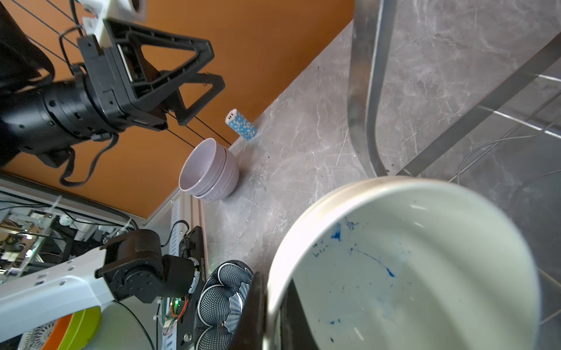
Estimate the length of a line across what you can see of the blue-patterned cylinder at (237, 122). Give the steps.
Real span ≈ 7.8 cm
Edge pixels: (228, 113), (253, 137)
Span in pixels = √((253 - 228)² + (137 - 113)²) = 35 px
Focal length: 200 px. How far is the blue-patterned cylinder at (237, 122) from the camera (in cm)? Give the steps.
Depth = focal length · real span / span in pixels = 200 · 7.8 / 35 = 44.6 cm
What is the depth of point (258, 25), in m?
0.444
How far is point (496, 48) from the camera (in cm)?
24.1
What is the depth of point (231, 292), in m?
0.282
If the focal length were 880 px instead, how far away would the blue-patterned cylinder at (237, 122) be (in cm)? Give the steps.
Depth = focal length · real span / span in pixels = 880 · 7.8 / 35 = 196.1 cm
